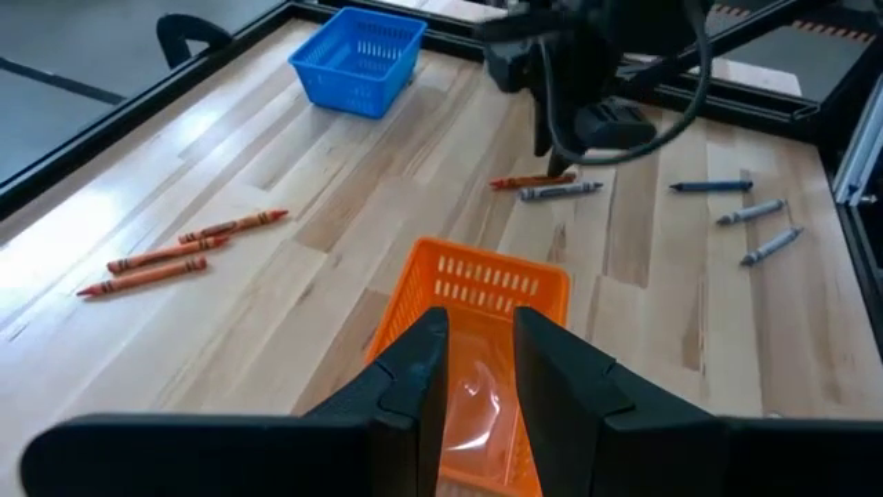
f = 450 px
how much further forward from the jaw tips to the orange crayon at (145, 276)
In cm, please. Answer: Roughly 22.6 centimetres.
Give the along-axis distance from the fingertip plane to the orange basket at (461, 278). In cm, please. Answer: Something like 21.5 centimetres.
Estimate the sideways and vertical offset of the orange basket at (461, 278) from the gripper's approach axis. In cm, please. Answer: Move the gripper 0.2 centimetres to the right and 7.9 centimetres down.
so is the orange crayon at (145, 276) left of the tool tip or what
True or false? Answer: True
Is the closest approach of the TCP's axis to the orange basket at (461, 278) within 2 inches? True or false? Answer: False
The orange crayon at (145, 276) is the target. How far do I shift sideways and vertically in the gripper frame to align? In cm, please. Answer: In the end effector's frame, pointing the fingers straight at the orange crayon at (145, 276) calls for a shift of 24.8 centimetres to the left and 8.3 centimetres down.
